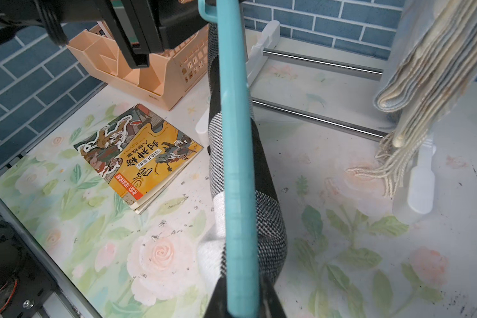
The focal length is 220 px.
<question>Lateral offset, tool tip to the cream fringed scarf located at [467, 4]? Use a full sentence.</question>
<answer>Seen from the wrist camera, the cream fringed scarf located at [467, 4] is offset from the fingertips by 17.8 cm right.</answer>
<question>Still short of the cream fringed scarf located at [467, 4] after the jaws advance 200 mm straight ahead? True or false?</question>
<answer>False.</answer>
